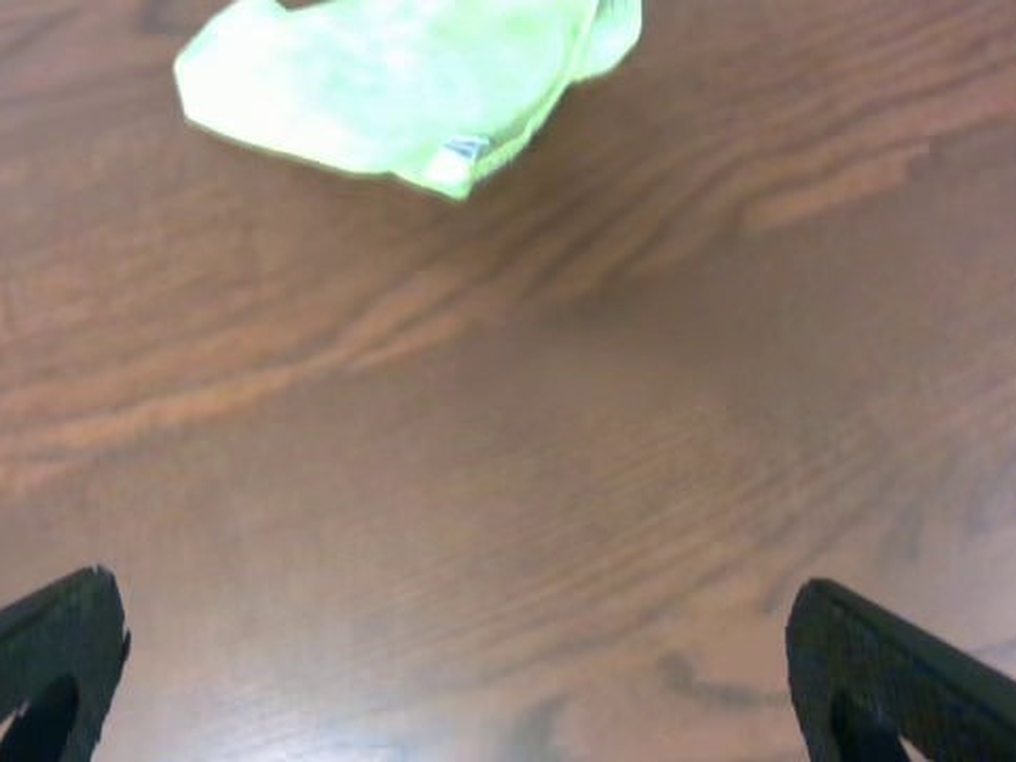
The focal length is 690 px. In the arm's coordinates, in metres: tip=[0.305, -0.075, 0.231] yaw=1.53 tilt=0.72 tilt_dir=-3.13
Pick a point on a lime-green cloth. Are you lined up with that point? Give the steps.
Lime-green cloth: pixel (405, 87)
Going straight down, the gripper lands at: (476, 599)
Gap right in the picture ≈ -0.036 m
Gap up in the picture ≈ 0.270 m
Picture right, in the arm's axes = (cos(yaw), sin(yaw)) = (cos(1.53), sin(1.53)) = (0.041, 0.999)
Picture up, in the arm's axes = (-sin(yaw), cos(yaw)) = (-0.999, 0.041)
Move = gap right × picture right + gap up × picture up = -0.036 × (0.041, 0.999) + 0.270 × (-0.999, 0.041) = (-0.271, -0.025) m
New position = tip + move = (0.305, -0.075) + (-0.271, -0.025) = (0.034, -0.100) m
Distance to move = √((-0.271)² + (-0.025)²) = 0.272 m
Lined up (within 0.02 m)? 0.272 ≥ 0.02, so no
